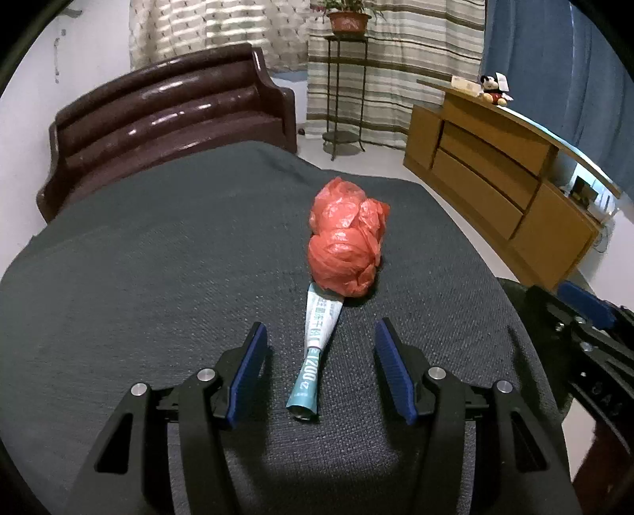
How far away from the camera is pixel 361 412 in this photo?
105 mm

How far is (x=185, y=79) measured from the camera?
116.9 cm

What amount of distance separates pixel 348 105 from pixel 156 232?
1894 mm

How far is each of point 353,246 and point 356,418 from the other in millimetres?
93

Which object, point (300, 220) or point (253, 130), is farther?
point (253, 130)

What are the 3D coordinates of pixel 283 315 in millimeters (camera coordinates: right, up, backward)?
(-22, -29, -142)

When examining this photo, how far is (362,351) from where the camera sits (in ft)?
0.42

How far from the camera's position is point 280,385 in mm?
113

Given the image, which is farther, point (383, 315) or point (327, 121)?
point (327, 121)

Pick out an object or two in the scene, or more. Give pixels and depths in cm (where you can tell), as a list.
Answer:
- dark cloth-covered table (158,246): 18.2 cm
- rolled teal-and-white wrapper (317,349): 11.6 cm
- metal plant stand (344,91): 151.4 cm
- wooden sideboard (495,174): 86.8 cm
- crumpled red plastic bag (345,238): 13.8 cm
- Mickey toy (493,89)

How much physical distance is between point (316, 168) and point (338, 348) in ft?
0.94

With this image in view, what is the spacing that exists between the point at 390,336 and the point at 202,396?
0.257 feet

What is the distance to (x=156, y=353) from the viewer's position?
11.6cm

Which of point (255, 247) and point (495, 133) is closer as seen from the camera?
point (255, 247)

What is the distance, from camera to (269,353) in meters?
0.12

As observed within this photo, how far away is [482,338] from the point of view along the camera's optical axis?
12.9 cm

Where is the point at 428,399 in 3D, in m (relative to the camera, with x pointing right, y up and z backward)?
(0.034, -0.043, -0.064)

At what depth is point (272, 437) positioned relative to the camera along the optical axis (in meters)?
0.09
